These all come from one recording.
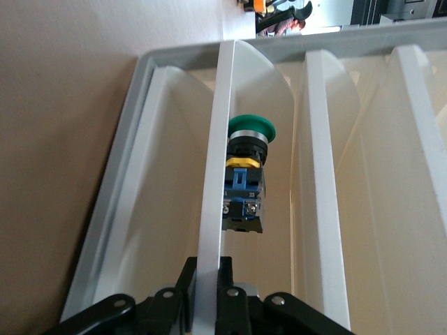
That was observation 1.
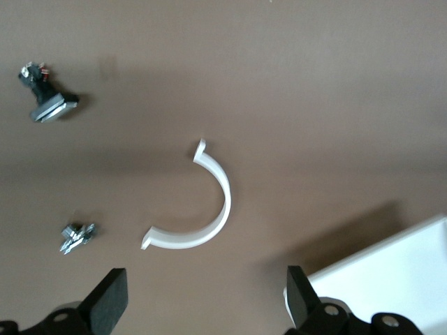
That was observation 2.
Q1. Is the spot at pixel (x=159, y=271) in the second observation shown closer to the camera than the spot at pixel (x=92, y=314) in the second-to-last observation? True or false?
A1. False

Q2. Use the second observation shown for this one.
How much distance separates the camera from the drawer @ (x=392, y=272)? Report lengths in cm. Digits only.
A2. 41.9

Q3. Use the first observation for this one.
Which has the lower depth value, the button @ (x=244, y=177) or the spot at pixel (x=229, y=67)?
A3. button @ (x=244, y=177)

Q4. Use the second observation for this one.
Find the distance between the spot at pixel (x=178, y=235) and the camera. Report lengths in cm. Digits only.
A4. 44.1

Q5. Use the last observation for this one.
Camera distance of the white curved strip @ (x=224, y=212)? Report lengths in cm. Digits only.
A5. 41.7

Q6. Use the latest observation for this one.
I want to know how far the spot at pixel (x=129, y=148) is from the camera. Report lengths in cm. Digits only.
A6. 38.3

